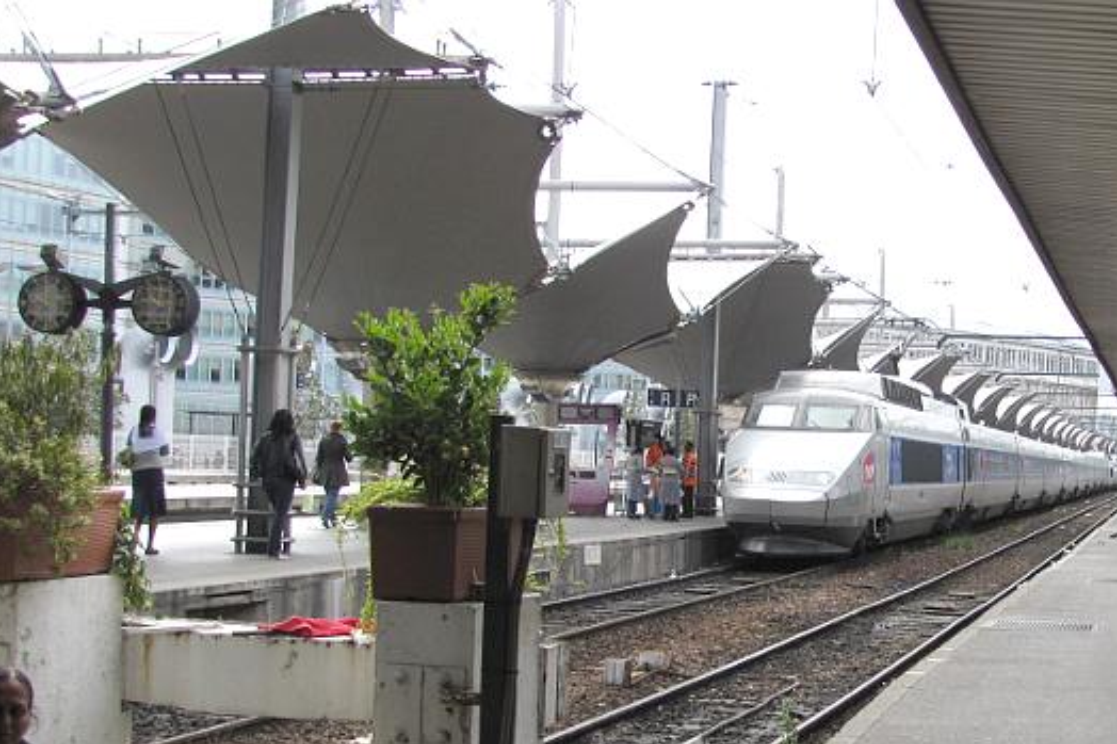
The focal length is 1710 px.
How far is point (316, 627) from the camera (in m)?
6.598
